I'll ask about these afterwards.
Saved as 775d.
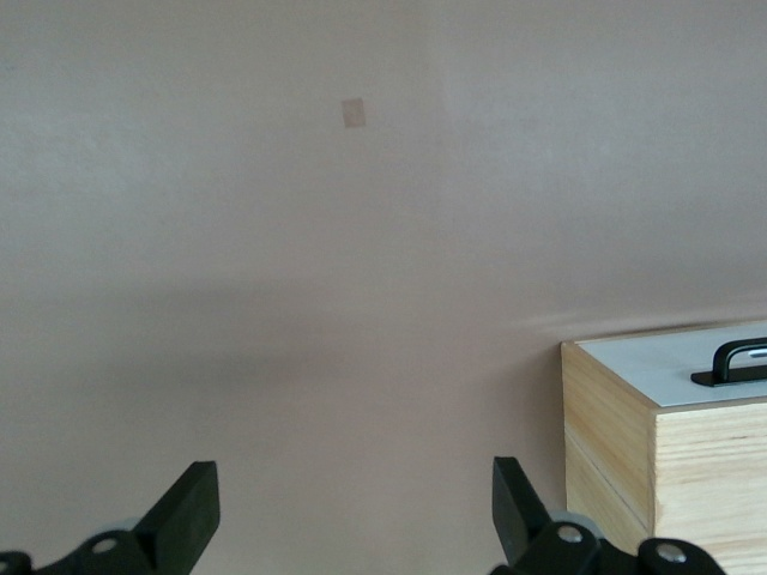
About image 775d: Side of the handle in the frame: right.
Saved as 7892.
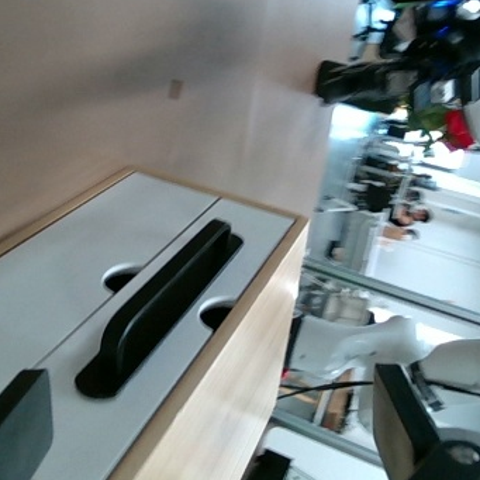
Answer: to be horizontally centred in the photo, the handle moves right.
